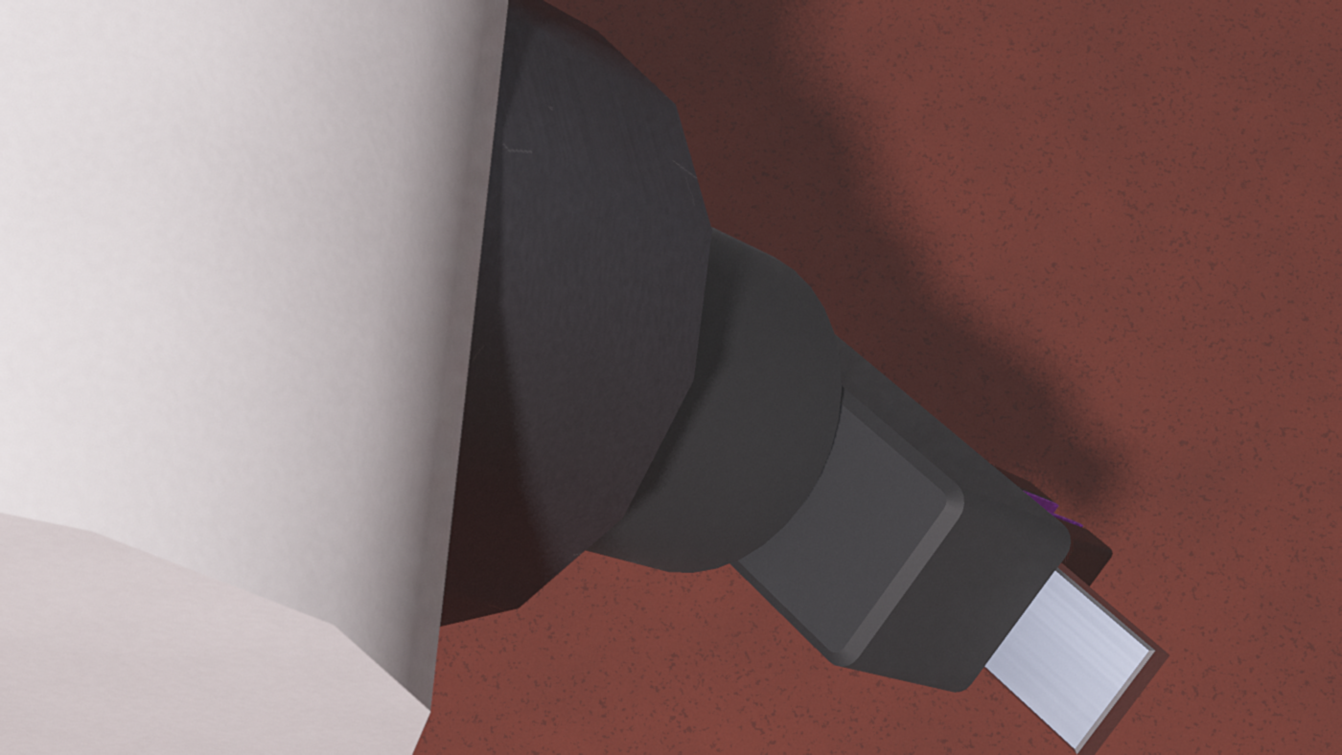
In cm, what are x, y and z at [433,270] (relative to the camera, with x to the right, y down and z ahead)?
(-2.1, -1.0, 18.9)

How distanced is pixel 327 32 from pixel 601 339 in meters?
0.057

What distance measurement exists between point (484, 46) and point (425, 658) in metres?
0.062

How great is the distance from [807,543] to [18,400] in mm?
156

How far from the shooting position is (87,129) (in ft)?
0.520

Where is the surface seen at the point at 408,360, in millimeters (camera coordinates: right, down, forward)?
(-22, -1, 182)

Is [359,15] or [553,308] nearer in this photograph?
[359,15]

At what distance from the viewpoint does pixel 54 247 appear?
0.505ft

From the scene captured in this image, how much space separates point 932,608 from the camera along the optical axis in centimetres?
28.6

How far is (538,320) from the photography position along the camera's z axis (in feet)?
0.709

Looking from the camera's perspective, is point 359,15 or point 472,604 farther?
point 472,604

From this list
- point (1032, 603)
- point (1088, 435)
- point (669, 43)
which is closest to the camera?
point (1032, 603)

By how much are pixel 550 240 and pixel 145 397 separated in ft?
0.233

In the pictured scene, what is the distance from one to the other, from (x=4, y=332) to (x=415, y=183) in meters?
0.046

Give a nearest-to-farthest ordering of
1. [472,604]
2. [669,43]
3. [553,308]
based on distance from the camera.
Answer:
[553,308], [472,604], [669,43]

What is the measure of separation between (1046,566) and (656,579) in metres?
0.290

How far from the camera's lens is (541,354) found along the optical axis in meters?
0.218

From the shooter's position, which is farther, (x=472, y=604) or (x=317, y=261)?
(x=472, y=604)

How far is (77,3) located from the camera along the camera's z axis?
162 millimetres

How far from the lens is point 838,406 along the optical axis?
0.287 m

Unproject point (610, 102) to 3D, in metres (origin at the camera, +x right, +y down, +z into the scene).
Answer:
(-0.007, -0.030, 0.234)

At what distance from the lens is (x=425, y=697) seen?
182 mm

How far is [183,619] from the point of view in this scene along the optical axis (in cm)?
16.4
